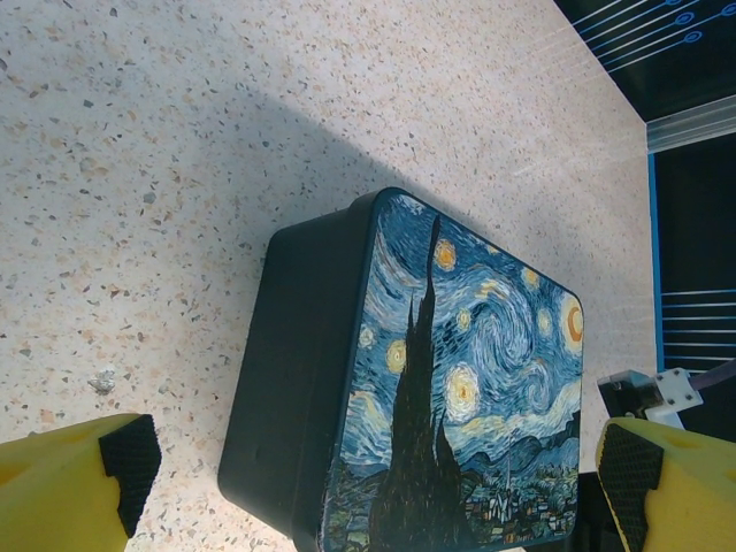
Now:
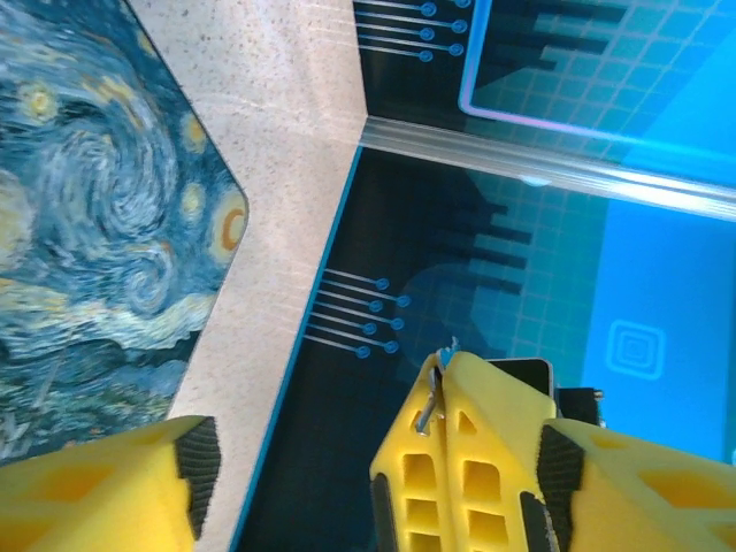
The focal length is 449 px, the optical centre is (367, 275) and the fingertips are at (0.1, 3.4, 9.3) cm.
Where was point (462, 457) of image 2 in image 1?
out of view
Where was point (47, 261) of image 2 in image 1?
[488, 400]
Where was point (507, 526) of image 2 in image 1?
out of view
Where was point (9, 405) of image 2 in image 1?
[496, 489]
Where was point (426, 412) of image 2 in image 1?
out of view
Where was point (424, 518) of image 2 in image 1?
out of view
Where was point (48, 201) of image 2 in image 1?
[480, 367]
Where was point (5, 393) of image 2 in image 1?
[493, 482]
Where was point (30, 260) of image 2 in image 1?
[482, 403]
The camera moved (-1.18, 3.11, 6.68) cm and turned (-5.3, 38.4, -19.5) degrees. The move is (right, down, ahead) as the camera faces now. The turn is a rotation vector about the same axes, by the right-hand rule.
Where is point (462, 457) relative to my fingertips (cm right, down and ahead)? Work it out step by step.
Match in image 1: out of view, so can't triangulate
Depth ≈ 11.7 cm
Right of the camera = (x − centre x) × depth / focal length = (462 − 367) × 11.7 / 449 = 2.5 cm
Down from the camera = (y − centre y) × depth / focal length = (457 − 275) × 11.7 / 449 = 4.7 cm
From the fingertips = (right, down, depth) − fingertips = (2.5, 4.7, 11.7) − (0.1, 3.4, 9.3) = (2.4, 1.3, 2.4) cm
Would closing now pinch that exact spot? no
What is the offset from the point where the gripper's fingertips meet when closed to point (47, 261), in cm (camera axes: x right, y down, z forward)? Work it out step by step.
Match in image 1: (488, 400)
Lens distortion: small
With the camera's turn undone = (488, 400) rotated by (5.3, -38.4, 19.5) degrees = (134, 344)
Parallax in x = 134 − 47 = 87 px
Pixels from centre = 134 − 367 = -233 px
Depth = (focal length × move right − pixels from centre × move ahead) / parallax = (449 × (-1.18) − (-233) × 6.68) / 87 = (-529.82 − (-1556.44)) / 87 = 1026.62 / 87 = 11.8 cm
Right of the camera = (x − centre x) × depth / focal length = (47 − 367) × 11.8 / 449 = -8.4 cm
Down from the camera = (y − centre y) × depth / focal length = (261 − 275) × 11.8 / 449 = -0.4 cm
From the fingertips = (right, down, depth) − fingertips = (-8.4, -0.4, 11.8) − (0.1, 3.4, 9.3) = (-8.5, -3.8, 2.5) cm
Would closing now pinch that exact spot? no
